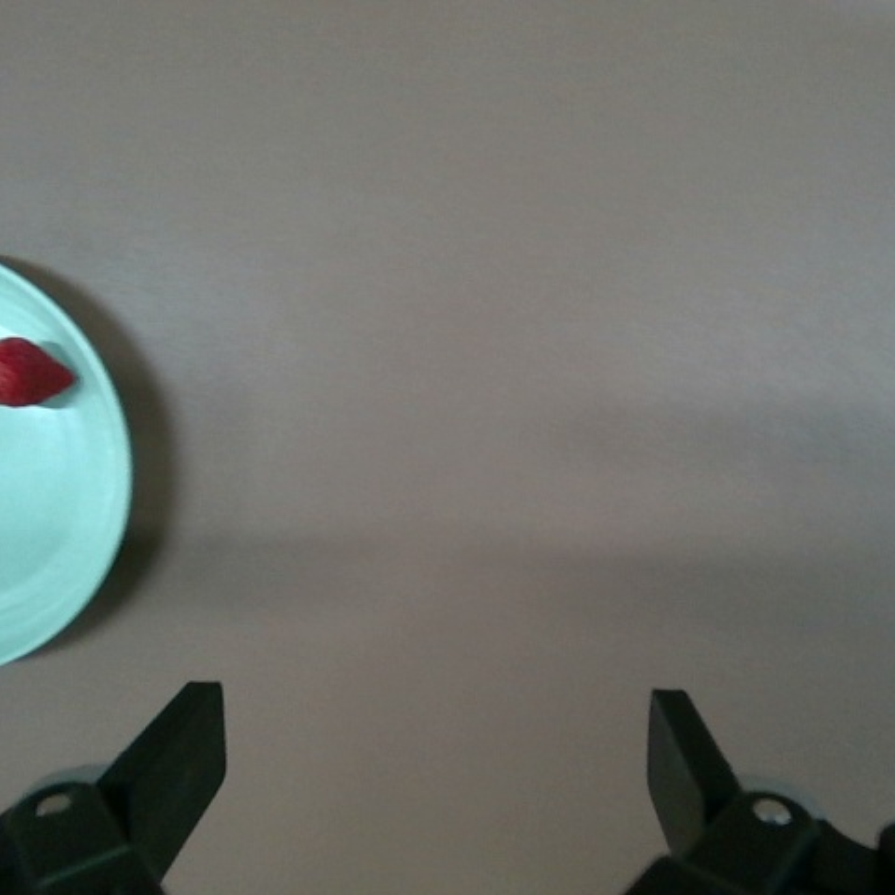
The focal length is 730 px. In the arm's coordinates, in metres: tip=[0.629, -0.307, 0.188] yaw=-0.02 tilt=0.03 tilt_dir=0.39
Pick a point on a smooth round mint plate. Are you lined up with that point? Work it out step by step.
Smooth round mint plate: at (2, 498)
Spot straight below the gripper: (450, 554)
Error right in the image ≈ -0.211 m
Error up in the image ≈ 0.034 m
Image right, in the arm's axes = (cos(yaw), sin(yaw)) = (cos(-0.02), sin(-0.02)) = (1.000, -0.020)
Image up, in the arm's axes = (-sin(yaw), cos(yaw)) = (0.020, 1.000)
Move = error right * image right + error up * image up = -0.211 * (1.000, -0.020) + 0.034 * (0.020, 1.000) = (-0.210, 0.038) m
Goal = tip + move = (0.629, -0.307) + (-0.210, 0.038) = (0.419, -0.269) m
Length of the move = sqrt((-0.210)^2 + 0.038^2) = 0.213 m
Lined up (within 0.02 m)? 0.213 >= 0.02, so no
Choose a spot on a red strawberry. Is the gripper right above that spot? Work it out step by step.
Red strawberry: at (15, 373)
Spot straight below the gripper: (450, 554)
Error right in the image ≈ -0.185 m
Error up in the image ≈ 0.090 m
Image right, in the arm's axes = (cos(yaw), sin(yaw)) = (cos(-0.02), sin(-0.02)) = (1.000, -0.020)
Image up, in the arm's axes = (-sin(yaw), cos(yaw)) = (0.020, 1.000)
Move = error right * image right + error up * image up = -0.185 * (1.000, -0.020) + 0.090 * (0.020, 1.000) = (-0.183, 0.094) m
Goal = tip + move = (0.629, -0.307) + (-0.183, 0.094) = (0.446, -0.213) m
Length of the move = sqrt((-0.183)^2 + 0.094^2) = 0.206 m
Lined up (within 0.02 m)? 0.206 >= 0.02, so no
